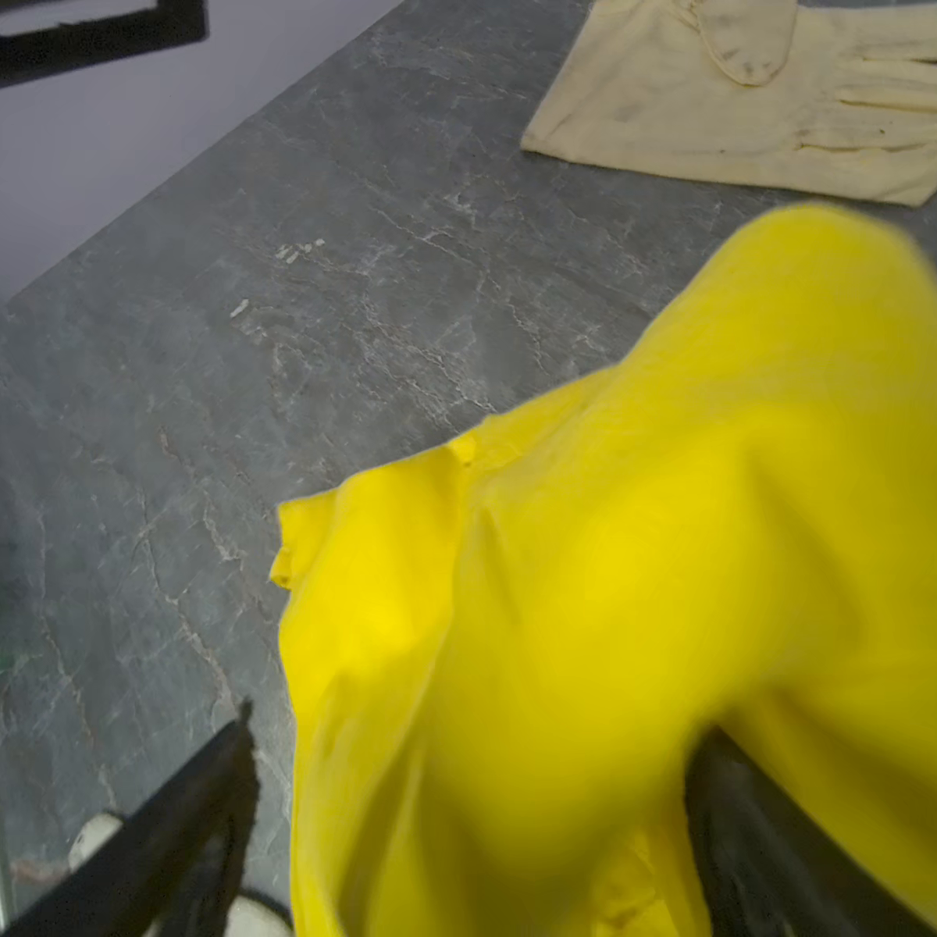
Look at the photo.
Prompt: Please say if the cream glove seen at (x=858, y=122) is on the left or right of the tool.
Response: Right.

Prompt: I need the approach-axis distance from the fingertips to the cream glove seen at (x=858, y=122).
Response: Something like 25.5 cm.

